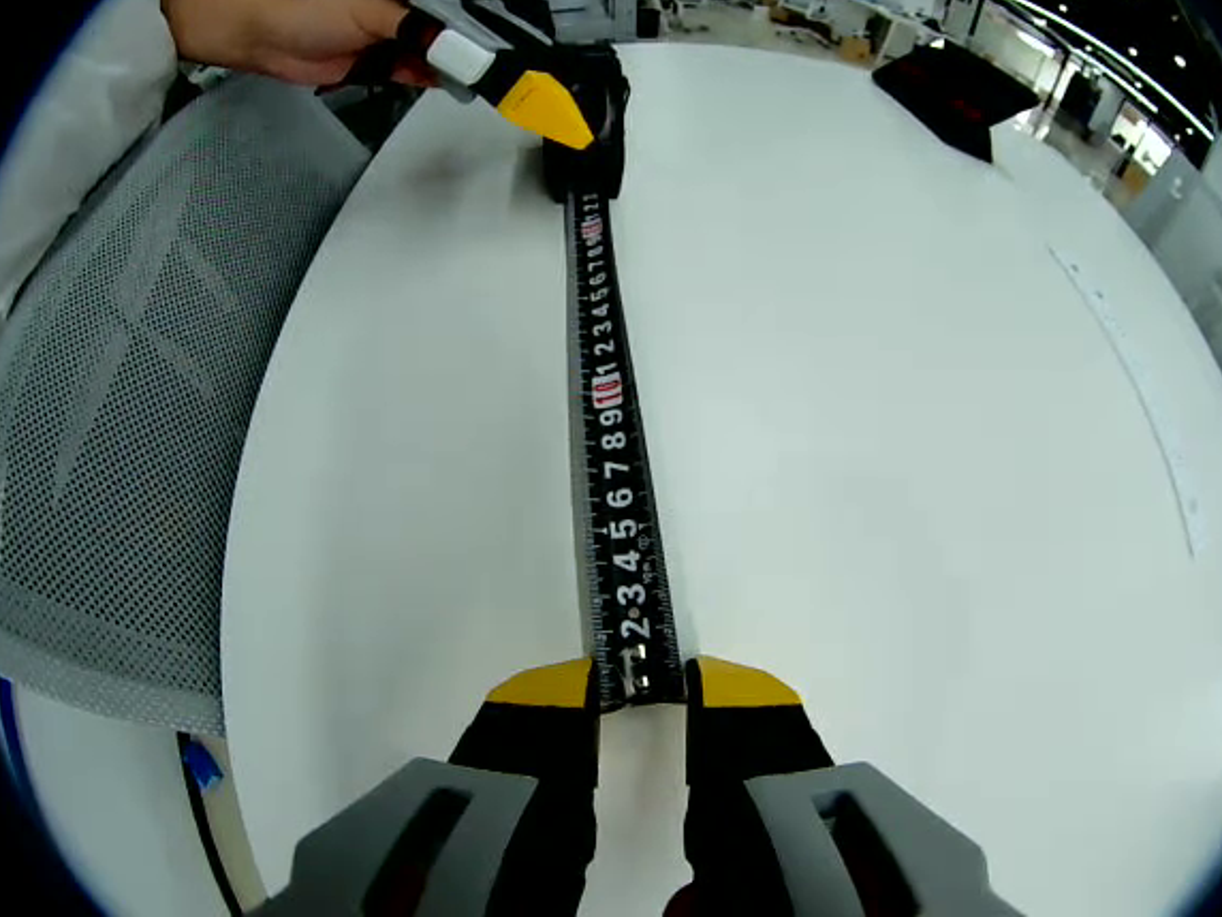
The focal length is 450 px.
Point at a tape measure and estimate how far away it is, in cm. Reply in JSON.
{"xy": [635, 655], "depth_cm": 10.9}
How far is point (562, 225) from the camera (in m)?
0.216
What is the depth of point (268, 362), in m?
0.204
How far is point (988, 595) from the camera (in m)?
0.133
